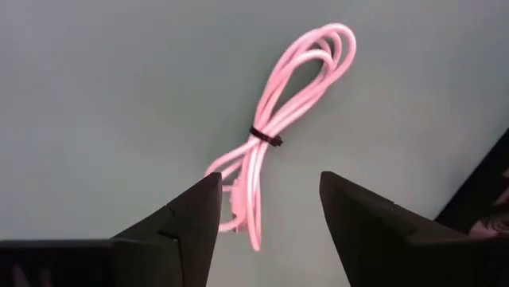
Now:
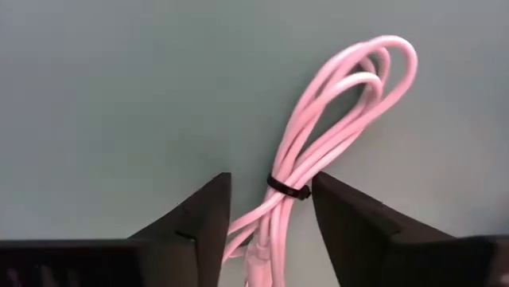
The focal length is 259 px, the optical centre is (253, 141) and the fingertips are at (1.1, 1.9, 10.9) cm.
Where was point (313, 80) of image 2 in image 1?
[284, 53]
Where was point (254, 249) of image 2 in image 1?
[237, 181]
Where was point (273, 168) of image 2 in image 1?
[254, 116]
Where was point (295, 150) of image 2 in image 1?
[270, 106]
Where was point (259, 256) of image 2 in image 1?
[239, 184]
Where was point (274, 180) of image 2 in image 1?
[253, 128]
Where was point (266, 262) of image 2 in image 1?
[244, 188]
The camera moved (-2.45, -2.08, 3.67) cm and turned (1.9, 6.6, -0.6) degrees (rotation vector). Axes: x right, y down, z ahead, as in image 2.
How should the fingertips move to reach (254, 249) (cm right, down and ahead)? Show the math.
Same point in image 1: (237, 181)
Lens distortion: small
Corrected for the turn = (237, 181) rotated by (-1.9, -6.6, 0.6) degrees = (206, 190)
Parallax in y = 190 - 249 = -59 px
Pixels from centre = 190 - 141 = 49 px
Depth = (focal length · move down - pixels from centre · move ahead) / parallax = (259 · (-2.08) - 49 · 3.67) / (-59) = (-538.72 - 179.83) / (-59) = -718.55 / (-59) = 12.2 cm
Right of the camera = (x - centre x) · depth / focal length = (254 - 253) · 12.2 / 259 = 0.0 cm
Down from the camera = (y - centre y) · depth / focal length = (249 - 141) · 12.2 / 259 = 5.1 cm
Offset = (right, down, depth) - fingertips = (0.0, 5.1, 12.2) - (1.1, 1.9, 10.9) = (-1.1, 3.2, 1.3) cm
Between the fingers? no
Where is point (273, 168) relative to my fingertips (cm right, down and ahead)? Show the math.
Same point in image 1: (254, 116)
Lens distortion: small
Corrected for the turn = (254, 116) rotated by (-1.9, -6.6, 0.6) degrees = (224, 124)
Parallax in x = 224 - 273 = -49 px
Pixels from centre = 224 - 253 = -29 px
Depth = (focal length · move right - pixels from centre · move ahead) / parallax = (259 · (-2.45) - (-29) · 3.67) / (-49) = (-634.55 - (-106.43)) / (-49) = -528.12 / (-49) = 10.8 cm
Right of the camera = (x - centre x) · depth / focal length = (273 - 253) · 10.8 / 259 = 0.8 cm
Down from the camera = (y - centre y) · depth / focal length = (168 - 141) · 10.8 / 259 = 1.1 cm
Offset = (right, down, depth) - fingertips = (0.8, 1.1, 10.8) - (1.1, 1.9, 10.9) = (-0.3, -0.8, -0.1) cm
Between the fingers? yes
